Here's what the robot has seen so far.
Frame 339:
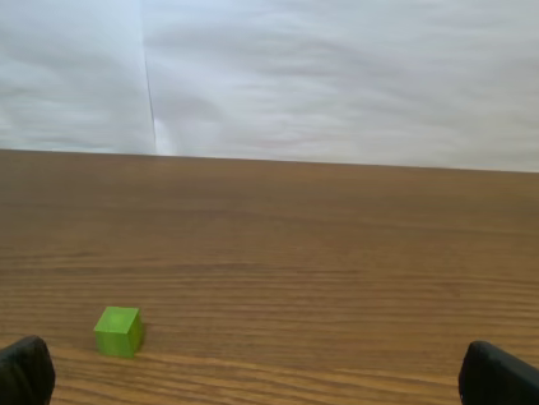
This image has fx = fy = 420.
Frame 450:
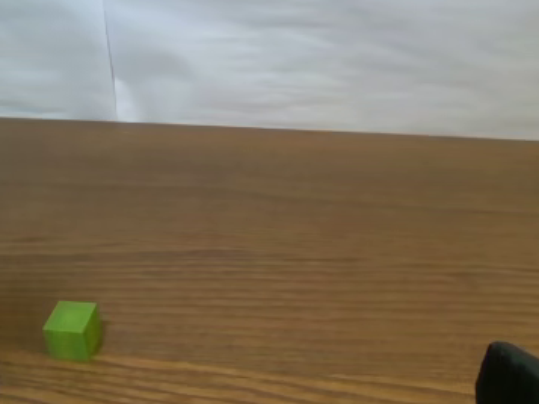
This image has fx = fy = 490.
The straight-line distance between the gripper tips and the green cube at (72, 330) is 9.3 inches.
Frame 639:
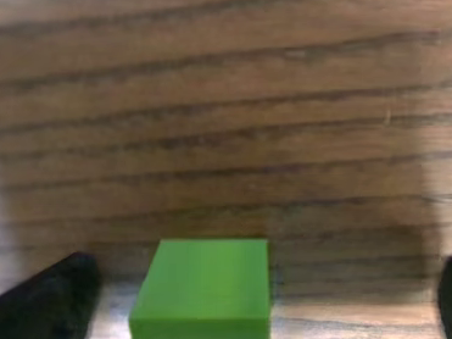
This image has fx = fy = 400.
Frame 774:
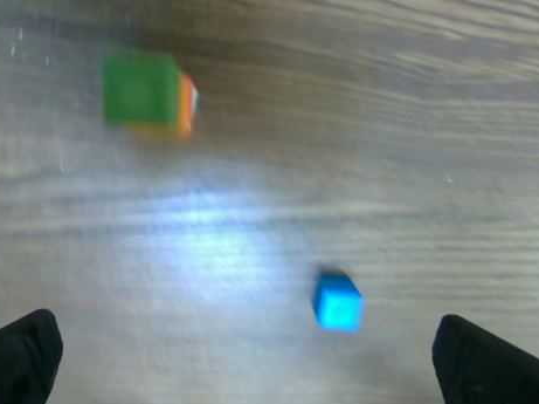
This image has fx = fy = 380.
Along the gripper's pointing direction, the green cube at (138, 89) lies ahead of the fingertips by 2.7 inches.
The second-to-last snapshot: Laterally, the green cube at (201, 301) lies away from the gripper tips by 0.5 inches to the left.
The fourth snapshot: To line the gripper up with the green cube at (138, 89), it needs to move 1.7 inches to the left.
